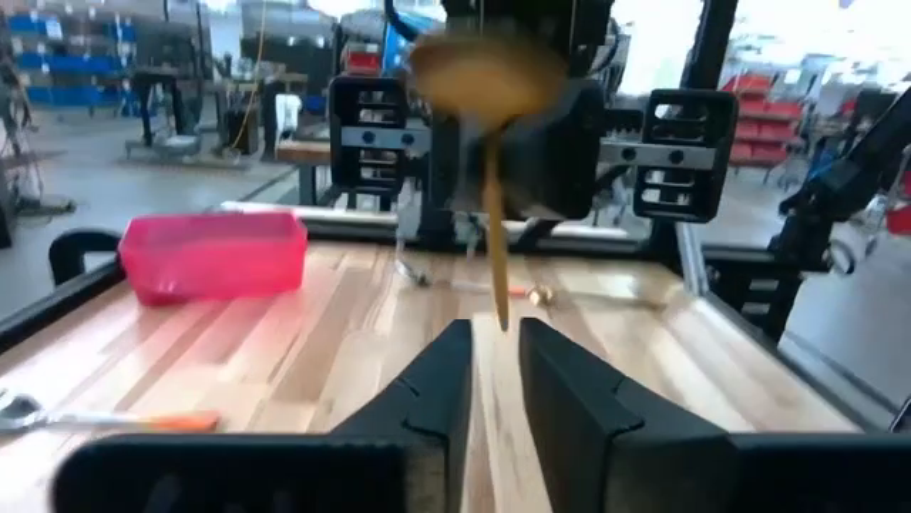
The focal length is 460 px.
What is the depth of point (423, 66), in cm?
12.3
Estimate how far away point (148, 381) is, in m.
0.373
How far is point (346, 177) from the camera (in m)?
0.244
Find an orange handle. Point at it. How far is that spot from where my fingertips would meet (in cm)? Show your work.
Where the fingertips would meet: at (501, 341), depth ≈ 11.0 cm
Orange handle: at (191, 421), depth ≈ 33.2 cm
Forward = object depth - fingertip depth = 33.2 - 11.0 = 22.2 cm
Right of the fingertips ≈ -20.4 cm
Down from the fingertips ≈ 9.7 cm
Distance = √(forward² + right² + down²) = √(22.2² + (-20.4)² + 9.7²) = 31.7 cm
